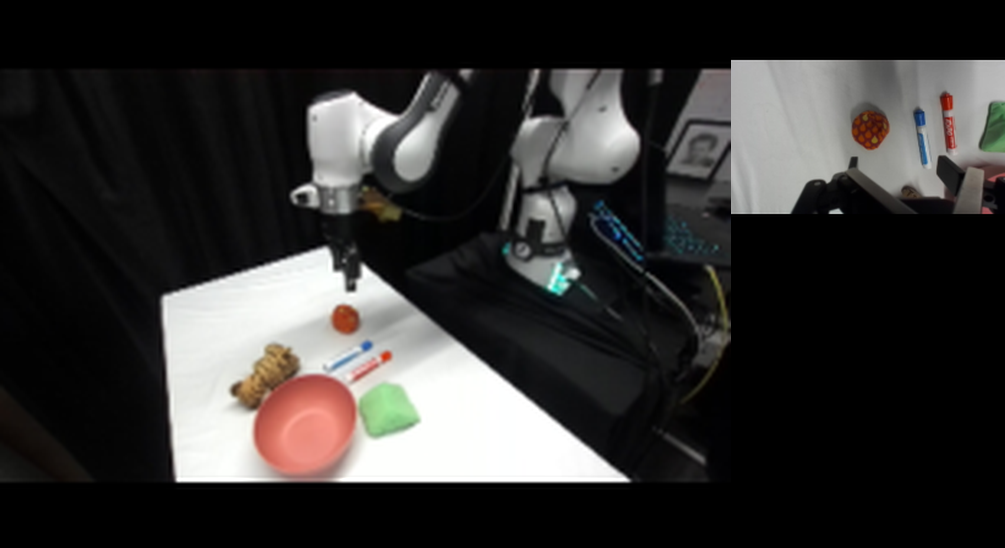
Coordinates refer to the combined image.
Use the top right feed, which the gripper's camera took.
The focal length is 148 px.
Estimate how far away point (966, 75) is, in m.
0.265
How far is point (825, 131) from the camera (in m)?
0.301
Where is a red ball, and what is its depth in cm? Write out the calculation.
Pixel: (870, 129)
Edge pixels: (860, 143), (880, 112)
Size in pixels = √((880 - 860)² + (143 - 112)²) = 37 px
Actual size ≈ 6.7 cm
Distance from the camera = focal length × actual size / size in pixels = 148 × 6.7 / 37 = 26.8 cm
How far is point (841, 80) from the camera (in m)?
0.271
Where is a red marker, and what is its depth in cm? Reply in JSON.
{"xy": [948, 121], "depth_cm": 27.8}
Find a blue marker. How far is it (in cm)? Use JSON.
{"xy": [922, 137], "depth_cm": 28.8}
